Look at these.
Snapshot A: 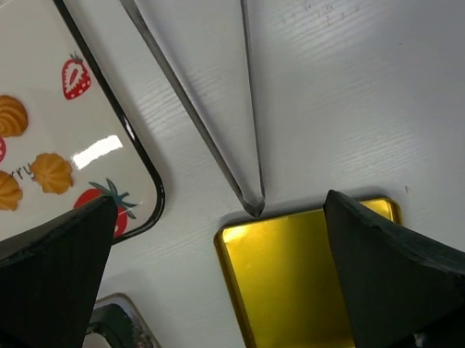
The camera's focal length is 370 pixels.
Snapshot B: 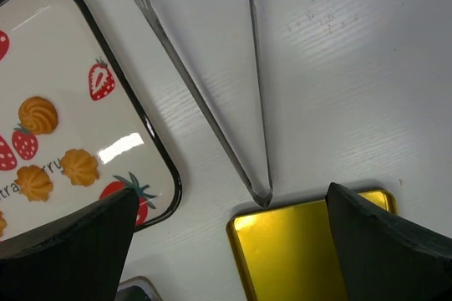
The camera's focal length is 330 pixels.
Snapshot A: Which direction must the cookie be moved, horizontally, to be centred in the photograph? right
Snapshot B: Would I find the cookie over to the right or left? left
